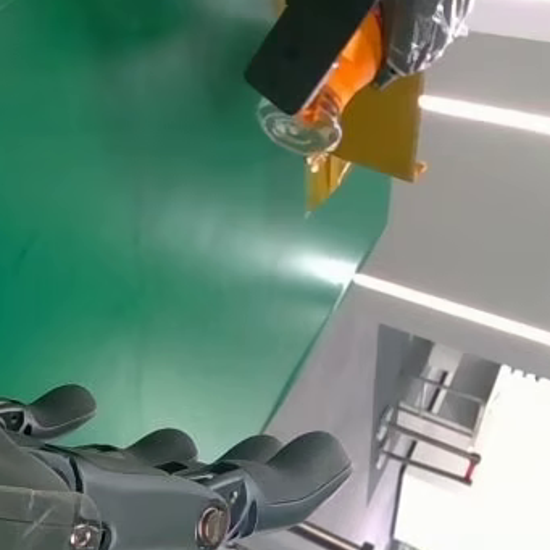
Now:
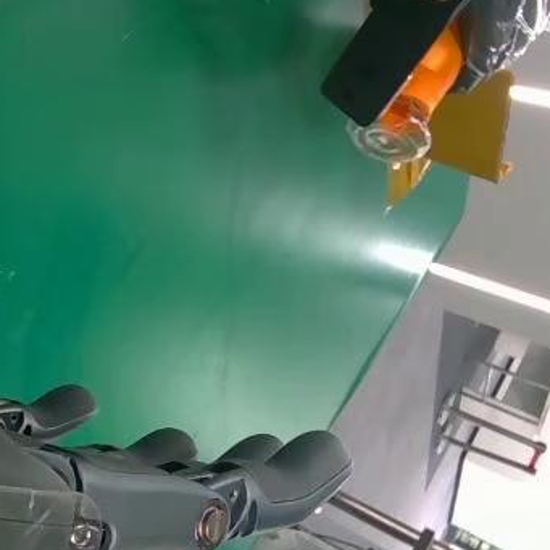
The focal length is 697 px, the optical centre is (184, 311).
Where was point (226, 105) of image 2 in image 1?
[124, 94]
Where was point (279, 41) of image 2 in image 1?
[181, 30]
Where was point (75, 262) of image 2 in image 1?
out of view
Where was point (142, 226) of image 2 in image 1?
[33, 221]
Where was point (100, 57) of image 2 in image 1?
out of view
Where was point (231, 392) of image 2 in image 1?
[147, 404]
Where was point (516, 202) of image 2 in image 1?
[435, 210]
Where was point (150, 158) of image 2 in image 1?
[39, 147]
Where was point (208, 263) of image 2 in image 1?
[113, 264]
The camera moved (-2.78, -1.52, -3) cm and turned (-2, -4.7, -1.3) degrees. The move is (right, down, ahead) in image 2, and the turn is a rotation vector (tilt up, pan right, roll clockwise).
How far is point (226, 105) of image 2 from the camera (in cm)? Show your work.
Match in image 1: (124, 94)
Lens distortion: small
With the camera's turn undone = (124, 94) rotated by (2, 4.7, 1.3) degrees = (186, 67)
Parallax in x = 186 - 226 = -40 px
Pixels from centre = 186 - 184 = 2 px
Depth = (focal length * move right - pixels from centre * move ahead) / parallax = (697 * (-2.78) - 2 * (-3)) / (-40) = (-1937.66 - (-6)) / (-40) = -1931.66 / (-40) = 48.3 cm
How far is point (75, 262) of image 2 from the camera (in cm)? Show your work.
Match in image 1: out of view, so can't triangulate
Depth ≈ 41.1 cm
